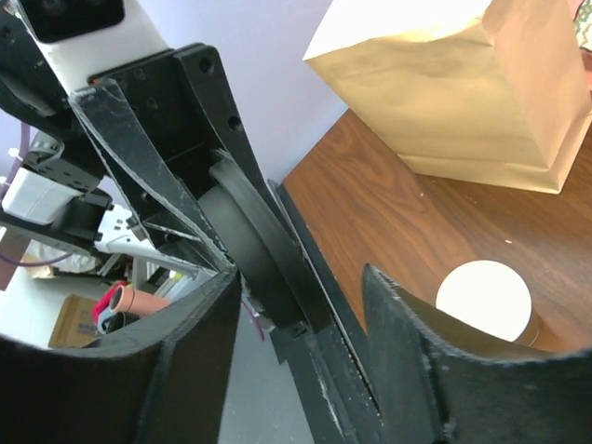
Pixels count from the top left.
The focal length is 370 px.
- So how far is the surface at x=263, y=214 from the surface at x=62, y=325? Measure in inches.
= 96.6
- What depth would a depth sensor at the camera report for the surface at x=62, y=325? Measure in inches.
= 83.1
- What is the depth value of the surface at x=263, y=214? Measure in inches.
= 5.6
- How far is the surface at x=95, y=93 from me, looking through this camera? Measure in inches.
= 6.7
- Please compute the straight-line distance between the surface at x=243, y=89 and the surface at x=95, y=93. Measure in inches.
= 23.0
